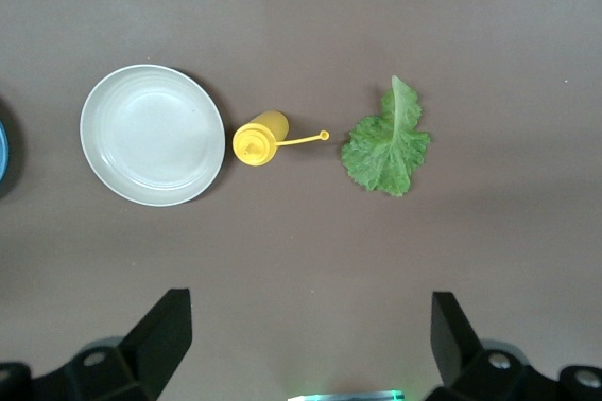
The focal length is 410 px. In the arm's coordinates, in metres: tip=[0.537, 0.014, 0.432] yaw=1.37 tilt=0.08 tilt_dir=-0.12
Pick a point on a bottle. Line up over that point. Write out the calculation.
Bottle: pixel (261, 145)
Spot straight below the gripper: (329, 135)
Gap right in the image: about -0.069 m
Gap up in the image: about 0.013 m, ignoring height (the point only appears below the landing spot because of the viewpoint)
Image right, in the arm's axes = (cos(yaw), sin(yaw)) = (cos(1.37), sin(1.37)) = (0.199, 0.980)
Image up, in the arm's axes = (-sin(yaw), cos(yaw)) = (-0.980, 0.199)
Move = gap right * image right + gap up * image up = -0.069 * (0.199, 0.980) + 0.013 * (-0.980, 0.199) = (-0.026, -0.065) m
New position = tip + move = (0.537, 0.014) + (-0.026, -0.065) = (0.511, -0.051) m
Distance to move = sqrt((-0.026)^2 + (-0.065)^2) = 0.070 m
Lined up to begin with (within 0.02 m)? 0.070 >= 0.02, so no
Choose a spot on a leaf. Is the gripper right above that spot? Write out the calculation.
Leaf: pixel (388, 145)
Spot straight below the gripper: (329, 135)
Gap right in the image: about 0.081 m
Gap up in the image: about -0.012 m
Image right, in the arm's axes = (cos(yaw), sin(yaw)) = (cos(1.37), sin(1.37)) = (0.199, 0.980)
Image up, in the arm's axes = (-sin(yaw), cos(yaw)) = (-0.980, 0.199)
Move = gap right * image right + gap up * image up = 0.081 * (0.199, 0.980) + (-0.012) * (-0.980, 0.199) = (0.028, 0.077) m
New position = tip + move = (0.537, 0.014) + (0.028, 0.077) = (0.565, 0.091) m
Distance to move = sqrt(0.028^2 + 0.077^2) = 0.082 m
Lined up (within 0.02 m)? 0.082 >= 0.02, so no
